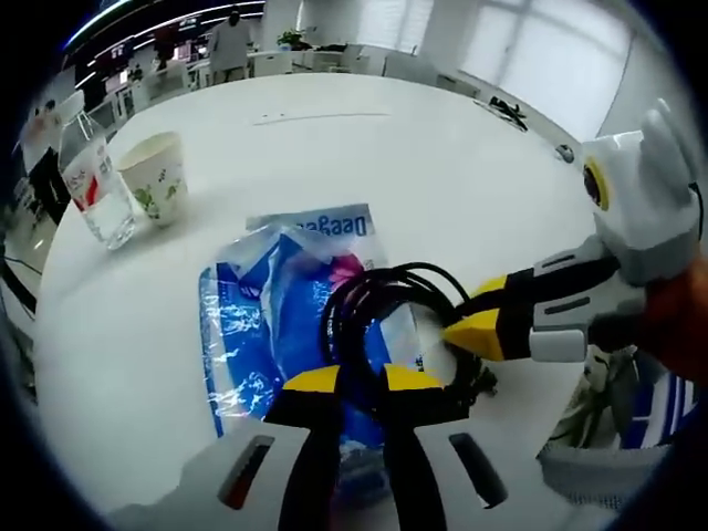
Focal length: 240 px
distance from camera to the point at (441, 114)?

55.6cm

distance from camera to the point at (319, 388)?

8.3cm

distance from camera to the point at (532, 247)?

25.5cm

distance from camera to the point at (353, 180)?

25.7cm

